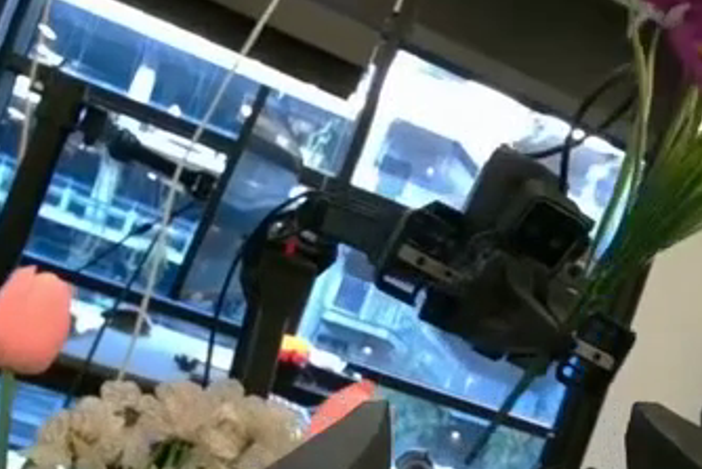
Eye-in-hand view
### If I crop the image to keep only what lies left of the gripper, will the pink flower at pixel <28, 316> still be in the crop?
Yes.

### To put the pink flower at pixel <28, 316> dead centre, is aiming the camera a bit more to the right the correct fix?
No.

